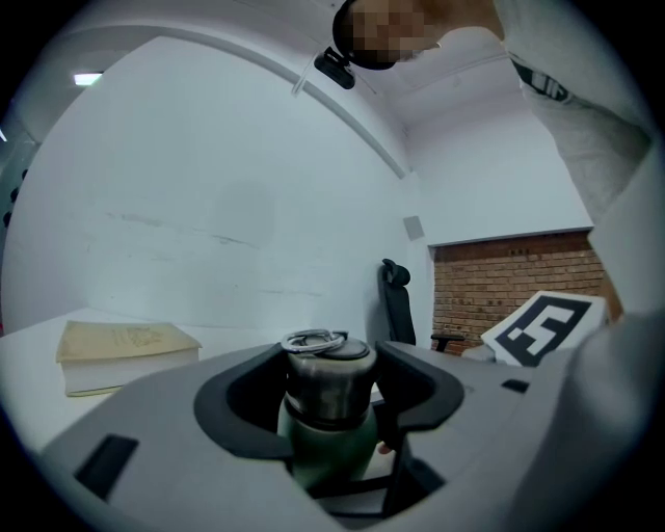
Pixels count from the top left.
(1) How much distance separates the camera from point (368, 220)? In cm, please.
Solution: I'd say 99.2 cm.
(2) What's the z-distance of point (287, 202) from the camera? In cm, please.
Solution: Roughly 61.8 cm.
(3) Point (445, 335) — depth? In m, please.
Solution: Close to 0.976 m.
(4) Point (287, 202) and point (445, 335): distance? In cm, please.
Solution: Estimated: 135.7 cm.
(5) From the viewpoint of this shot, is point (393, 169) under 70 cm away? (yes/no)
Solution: no
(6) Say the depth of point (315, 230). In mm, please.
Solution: Roughly 707 mm.
